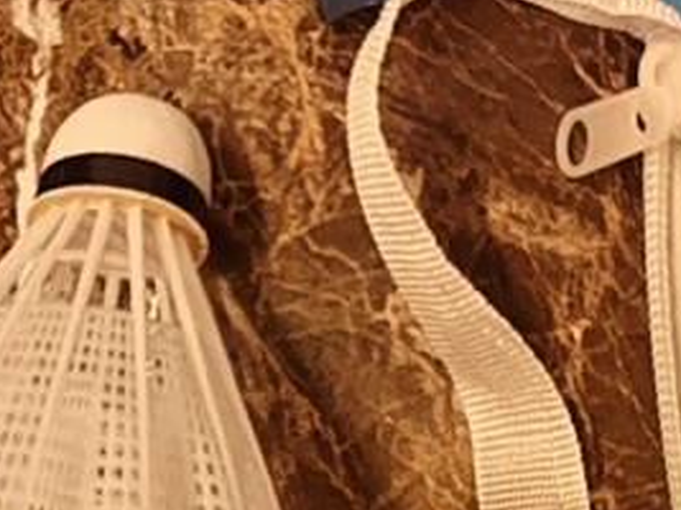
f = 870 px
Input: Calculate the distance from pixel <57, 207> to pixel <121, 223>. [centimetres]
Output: 1.0 cm
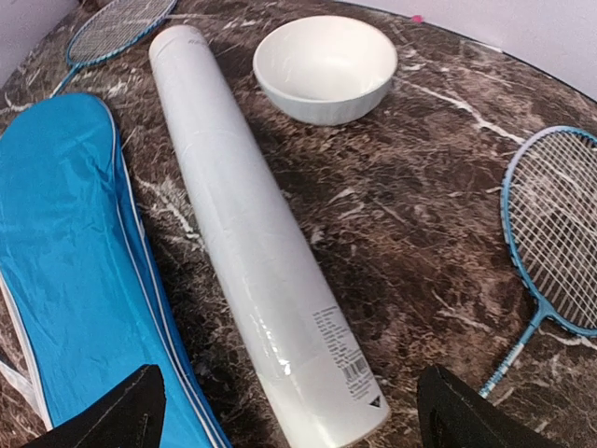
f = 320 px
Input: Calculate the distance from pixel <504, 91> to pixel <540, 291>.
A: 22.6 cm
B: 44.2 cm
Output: A
